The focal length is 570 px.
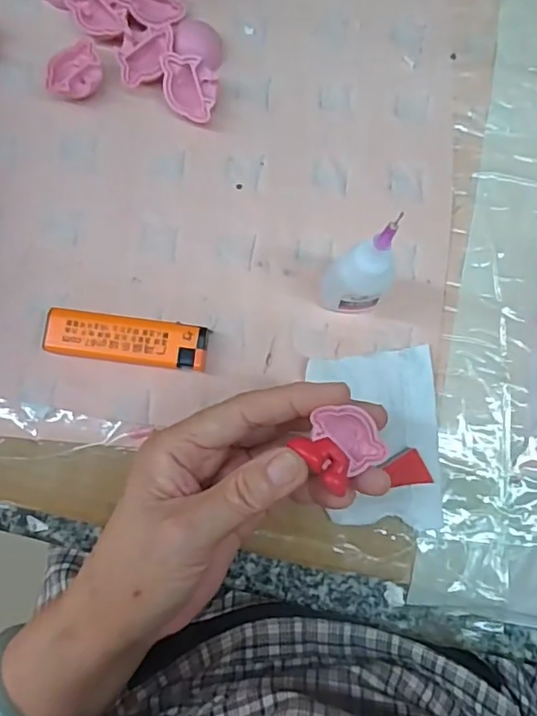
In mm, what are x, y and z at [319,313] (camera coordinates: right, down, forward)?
(27, -23, 301)

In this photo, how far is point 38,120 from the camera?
1.041 feet

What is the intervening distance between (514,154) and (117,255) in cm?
22.3

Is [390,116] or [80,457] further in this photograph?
[390,116]

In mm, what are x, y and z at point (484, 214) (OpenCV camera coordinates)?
(117, -78, 309)

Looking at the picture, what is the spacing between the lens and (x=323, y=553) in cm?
28.9

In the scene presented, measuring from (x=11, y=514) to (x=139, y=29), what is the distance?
266 millimetres

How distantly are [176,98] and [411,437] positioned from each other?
0.716 ft

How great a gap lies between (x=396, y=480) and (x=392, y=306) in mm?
90

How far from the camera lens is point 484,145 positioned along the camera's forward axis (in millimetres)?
314

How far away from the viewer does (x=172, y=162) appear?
310 millimetres

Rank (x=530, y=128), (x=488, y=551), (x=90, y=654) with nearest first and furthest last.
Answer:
1. (x=90, y=654)
2. (x=488, y=551)
3. (x=530, y=128)

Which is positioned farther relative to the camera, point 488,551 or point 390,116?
point 390,116

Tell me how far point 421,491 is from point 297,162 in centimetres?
18.7

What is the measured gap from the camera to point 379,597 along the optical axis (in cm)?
29.0

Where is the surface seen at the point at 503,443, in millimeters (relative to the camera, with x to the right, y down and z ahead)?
(120, 44, 292)

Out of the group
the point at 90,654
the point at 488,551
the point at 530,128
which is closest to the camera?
the point at 90,654

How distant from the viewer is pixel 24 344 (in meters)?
0.29

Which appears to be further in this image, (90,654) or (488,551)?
(488,551)

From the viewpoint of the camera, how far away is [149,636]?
0.25m

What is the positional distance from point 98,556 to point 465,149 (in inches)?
10.90

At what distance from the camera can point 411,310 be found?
302mm

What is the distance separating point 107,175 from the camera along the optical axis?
312mm
